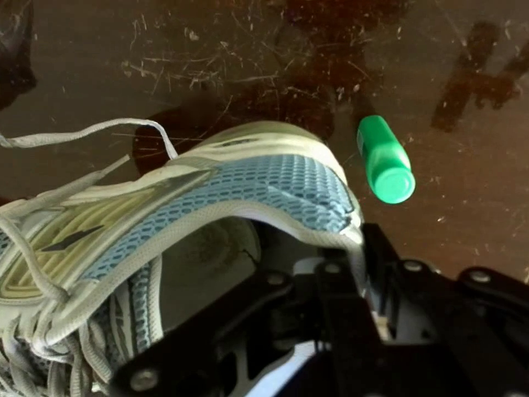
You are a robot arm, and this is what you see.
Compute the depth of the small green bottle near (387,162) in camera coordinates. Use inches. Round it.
9in
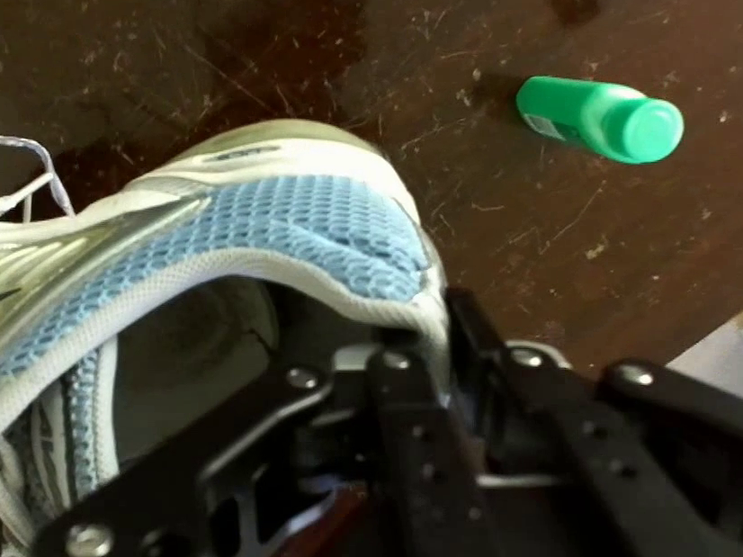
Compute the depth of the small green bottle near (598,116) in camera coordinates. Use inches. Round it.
10in
